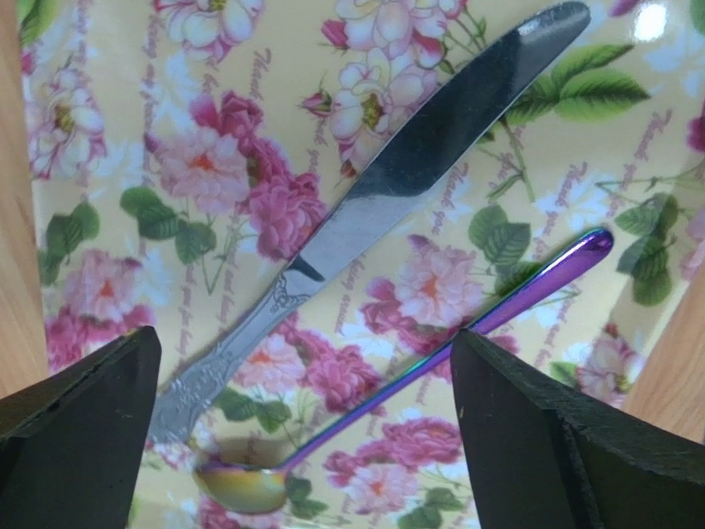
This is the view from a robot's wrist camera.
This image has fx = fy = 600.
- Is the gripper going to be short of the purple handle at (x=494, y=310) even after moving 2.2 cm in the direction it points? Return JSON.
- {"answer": true}
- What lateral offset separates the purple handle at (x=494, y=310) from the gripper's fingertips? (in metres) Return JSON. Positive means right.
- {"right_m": 0.065}
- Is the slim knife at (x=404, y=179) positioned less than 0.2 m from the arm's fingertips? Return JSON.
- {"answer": true}
